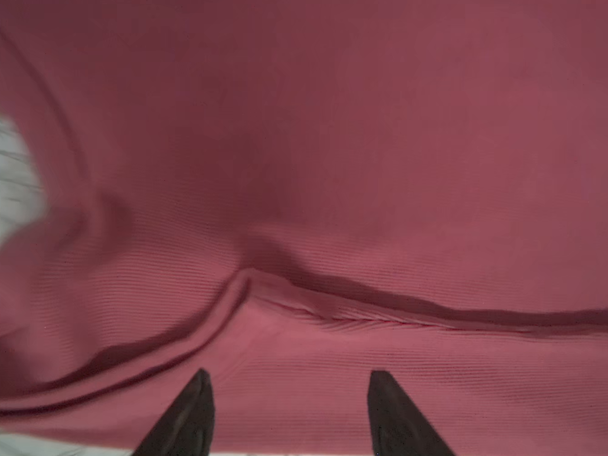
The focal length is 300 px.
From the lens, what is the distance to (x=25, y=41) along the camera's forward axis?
4.54 inches

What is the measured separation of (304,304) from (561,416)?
0.564 feet

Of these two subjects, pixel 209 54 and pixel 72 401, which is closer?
pixel 209 54

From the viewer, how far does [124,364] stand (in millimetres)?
146

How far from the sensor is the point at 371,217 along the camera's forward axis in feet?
0.488

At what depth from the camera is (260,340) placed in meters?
0.153

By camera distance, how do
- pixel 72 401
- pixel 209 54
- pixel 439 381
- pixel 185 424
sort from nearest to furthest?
pixel 185 424 < pixel 209 54 < pixel 72 401 < pixel 439 381

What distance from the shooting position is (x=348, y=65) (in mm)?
135

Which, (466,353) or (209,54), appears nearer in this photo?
(209,54)

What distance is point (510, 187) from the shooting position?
0.510ft

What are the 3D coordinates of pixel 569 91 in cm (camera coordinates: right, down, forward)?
(13.1, -6.4, 15.2)

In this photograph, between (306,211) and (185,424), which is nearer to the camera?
(185,424)

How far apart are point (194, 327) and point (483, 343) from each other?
151 mm

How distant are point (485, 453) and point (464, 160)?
0.161 m

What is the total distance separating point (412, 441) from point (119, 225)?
13.2 centimetres

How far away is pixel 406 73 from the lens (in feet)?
0.455

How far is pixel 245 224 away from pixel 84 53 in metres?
0.093

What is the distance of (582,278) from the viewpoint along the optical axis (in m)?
0.172

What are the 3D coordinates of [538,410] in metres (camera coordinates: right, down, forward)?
(0.137, 0.099, 0.186)

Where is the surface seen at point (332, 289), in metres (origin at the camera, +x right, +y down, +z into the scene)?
(0.013, 0.028, 0.152)

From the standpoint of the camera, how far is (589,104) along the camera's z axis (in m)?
0.155

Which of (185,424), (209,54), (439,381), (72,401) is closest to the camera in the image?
(185,424)

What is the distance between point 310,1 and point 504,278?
6.28 inches
